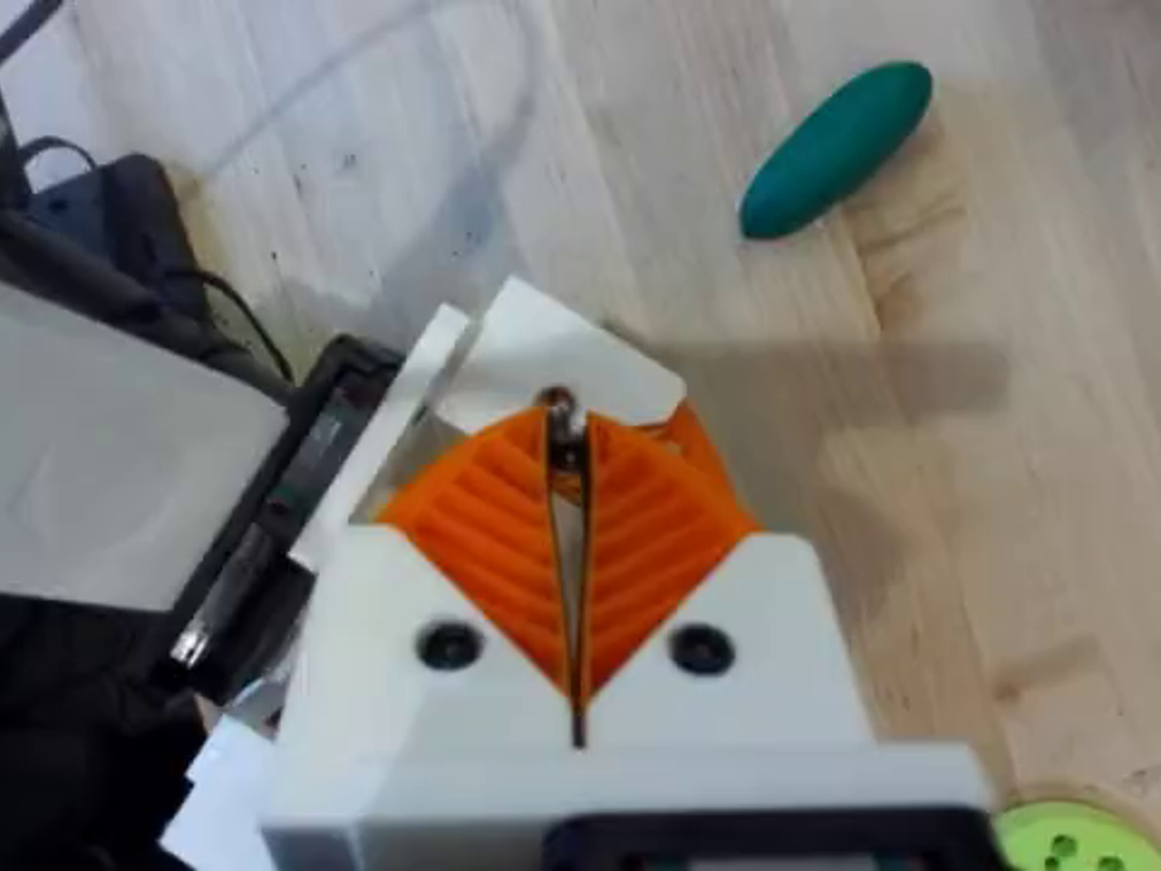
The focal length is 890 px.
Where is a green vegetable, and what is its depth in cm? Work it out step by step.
Position in the image: (845, 141)
Edges: (804, 121), (864, 181)
Span in the image = √((864 - 804)² + (181 - 121)²) = 85 px
Physical span ≈ 3.4 cm
Distance from the camera = focal length · physical span / span in the image = 890 · 3.4 / 85 = 35.6 cm
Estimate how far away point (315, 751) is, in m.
0.101
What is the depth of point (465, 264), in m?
0.407
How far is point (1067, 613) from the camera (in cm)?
37.2
